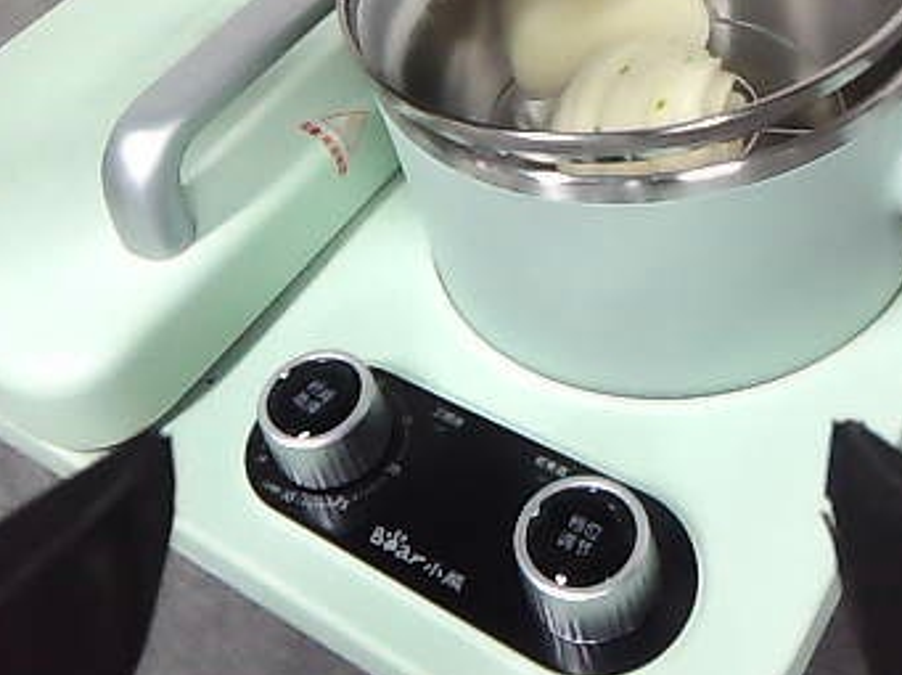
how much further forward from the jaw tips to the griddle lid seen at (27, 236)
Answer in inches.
9.3 in
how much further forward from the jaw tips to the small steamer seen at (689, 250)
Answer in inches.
6.2 in
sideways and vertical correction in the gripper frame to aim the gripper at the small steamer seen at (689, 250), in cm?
4.6 cm right / 4.8 cm down
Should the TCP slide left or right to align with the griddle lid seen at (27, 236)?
left
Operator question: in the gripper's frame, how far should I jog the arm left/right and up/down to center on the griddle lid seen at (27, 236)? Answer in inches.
5.8 in left / 3.1 in down
